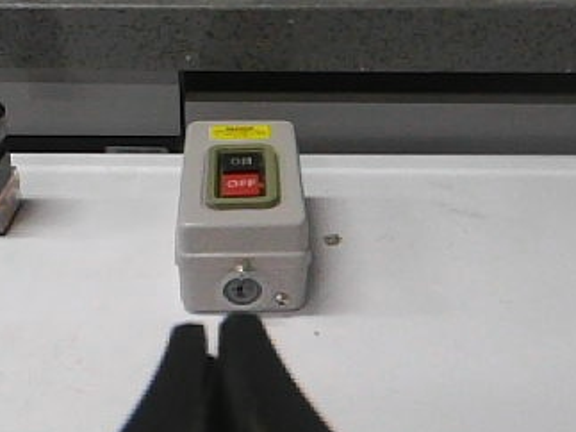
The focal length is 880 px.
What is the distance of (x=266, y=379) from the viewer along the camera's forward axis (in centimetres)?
9.6

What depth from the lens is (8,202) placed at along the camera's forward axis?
1.478ft

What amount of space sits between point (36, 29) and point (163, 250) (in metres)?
0.15

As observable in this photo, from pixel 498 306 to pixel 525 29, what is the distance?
6.28 inches

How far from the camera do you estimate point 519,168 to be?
522 millimetres

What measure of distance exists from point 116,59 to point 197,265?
161 millimetres

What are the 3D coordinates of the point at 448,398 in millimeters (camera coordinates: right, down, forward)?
(63, 71, 362)

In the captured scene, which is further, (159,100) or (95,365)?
(159,100)

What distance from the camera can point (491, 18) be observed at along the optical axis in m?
0.48

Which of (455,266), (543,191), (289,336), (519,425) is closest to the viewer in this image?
(519,425)

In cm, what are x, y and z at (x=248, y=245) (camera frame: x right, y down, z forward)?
(-1.7, 1.3, 37.8)

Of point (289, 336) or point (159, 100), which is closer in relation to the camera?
point (289, 336)

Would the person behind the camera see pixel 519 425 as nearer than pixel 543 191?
Yes

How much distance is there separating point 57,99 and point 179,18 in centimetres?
9.5

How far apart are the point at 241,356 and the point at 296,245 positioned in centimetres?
27.9

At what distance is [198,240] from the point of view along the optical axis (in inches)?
14.82

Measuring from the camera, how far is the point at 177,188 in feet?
1.62

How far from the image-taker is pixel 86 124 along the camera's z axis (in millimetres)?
523

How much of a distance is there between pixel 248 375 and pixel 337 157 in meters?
0.43

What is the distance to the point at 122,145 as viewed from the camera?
532 millimetres

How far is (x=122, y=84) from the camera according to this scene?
0.51m

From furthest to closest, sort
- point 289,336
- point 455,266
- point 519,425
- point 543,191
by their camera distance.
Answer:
point 543,191 → point 455,266 → point 289,336 → point 519,425

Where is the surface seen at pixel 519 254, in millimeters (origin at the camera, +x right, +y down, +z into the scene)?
(113, 18, 448)
